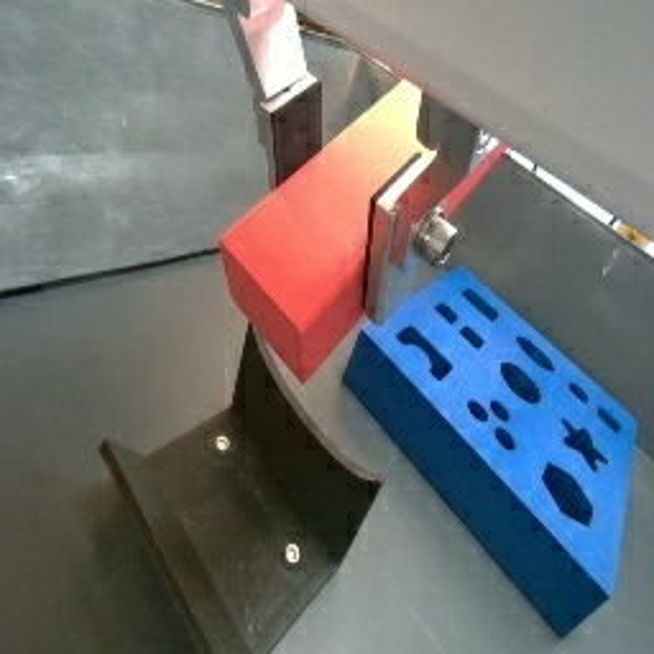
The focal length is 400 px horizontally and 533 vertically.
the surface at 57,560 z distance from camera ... 0.215 m
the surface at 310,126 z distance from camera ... 0.157 m
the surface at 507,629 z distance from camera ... 0.280 m
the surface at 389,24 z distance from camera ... 0.077 m
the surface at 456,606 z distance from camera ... 0.278 m
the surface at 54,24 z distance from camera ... 0.344 m
